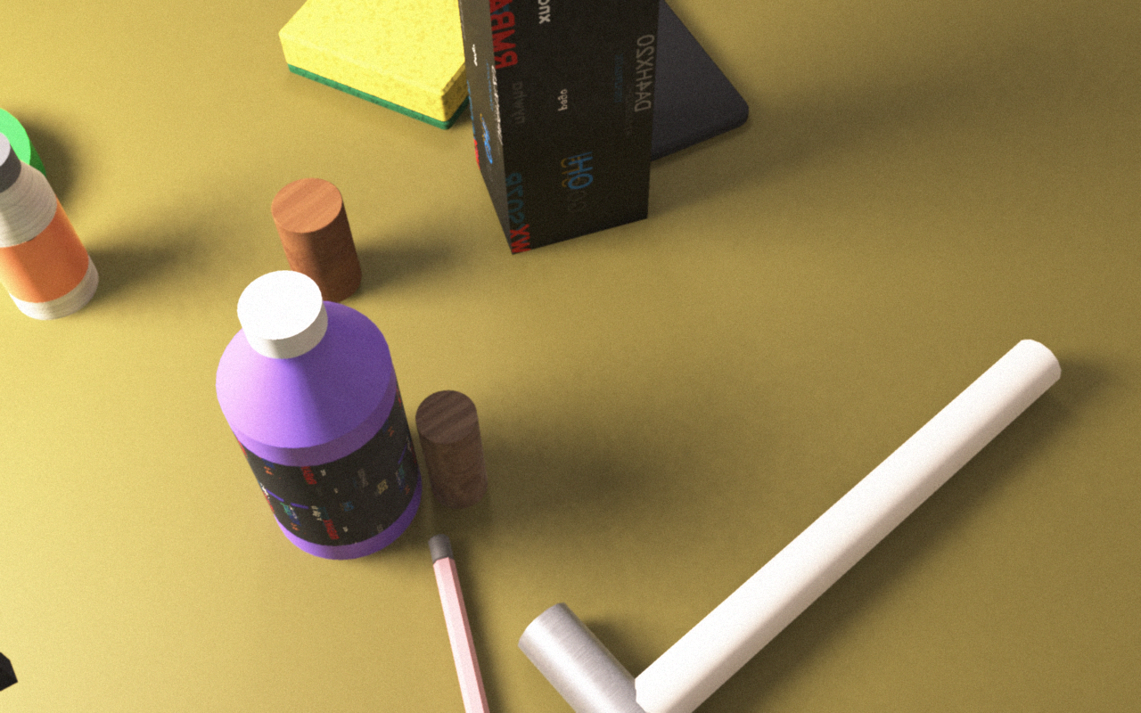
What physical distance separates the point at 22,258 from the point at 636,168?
296 millimetres

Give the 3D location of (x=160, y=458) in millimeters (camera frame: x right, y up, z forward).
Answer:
(-192, -48, 586)

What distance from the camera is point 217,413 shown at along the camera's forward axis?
599mm

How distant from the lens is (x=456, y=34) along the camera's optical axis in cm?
69.5

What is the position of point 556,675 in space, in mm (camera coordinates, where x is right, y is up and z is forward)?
(-6, -129, 505)

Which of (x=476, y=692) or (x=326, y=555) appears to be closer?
(x=476, y=692)

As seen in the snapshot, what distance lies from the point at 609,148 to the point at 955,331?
193mm

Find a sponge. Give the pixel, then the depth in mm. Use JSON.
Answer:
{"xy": [384, 53], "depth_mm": 688}

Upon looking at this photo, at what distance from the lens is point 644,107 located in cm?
58.8

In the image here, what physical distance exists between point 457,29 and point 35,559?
352mm

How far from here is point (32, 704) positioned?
1.718 feet

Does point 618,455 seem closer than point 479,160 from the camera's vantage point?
Yes

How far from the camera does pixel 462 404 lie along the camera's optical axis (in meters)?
0.528

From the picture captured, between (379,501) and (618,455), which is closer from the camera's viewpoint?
(379,501)

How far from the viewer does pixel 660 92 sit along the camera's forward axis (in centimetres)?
69.8

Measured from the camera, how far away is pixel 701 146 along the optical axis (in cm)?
68.7

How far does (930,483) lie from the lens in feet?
1.803

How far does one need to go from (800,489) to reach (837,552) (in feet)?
0.160

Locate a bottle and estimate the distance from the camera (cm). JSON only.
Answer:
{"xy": [320, 419], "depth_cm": 46.8}
